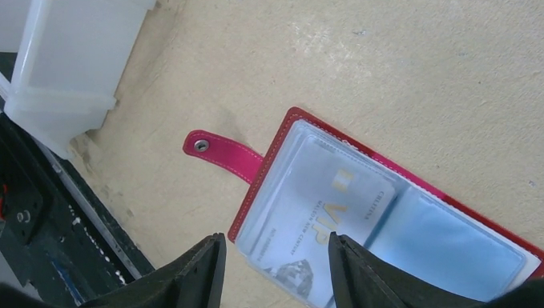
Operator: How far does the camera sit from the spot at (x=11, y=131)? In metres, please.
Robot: About 0.388 metres
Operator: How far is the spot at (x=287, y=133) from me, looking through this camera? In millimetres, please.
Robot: About 219 millimetres
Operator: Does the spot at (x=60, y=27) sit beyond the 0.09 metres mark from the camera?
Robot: Yes
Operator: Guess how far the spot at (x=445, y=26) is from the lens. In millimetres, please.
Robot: About 179 millimetres
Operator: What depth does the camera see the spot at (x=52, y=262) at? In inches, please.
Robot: About 14.0 inches
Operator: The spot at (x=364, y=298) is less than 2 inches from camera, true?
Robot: No
